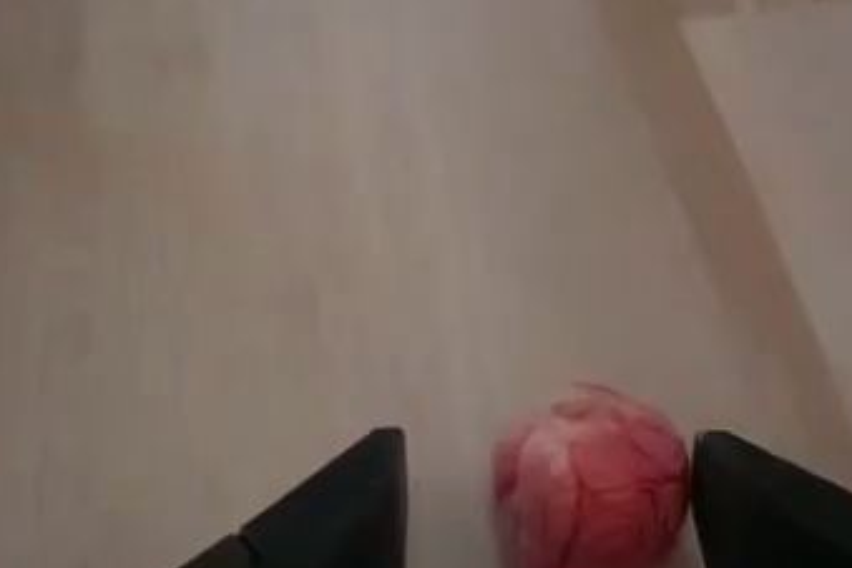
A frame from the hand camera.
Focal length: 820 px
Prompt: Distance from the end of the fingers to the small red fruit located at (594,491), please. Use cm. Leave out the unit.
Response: 1.0

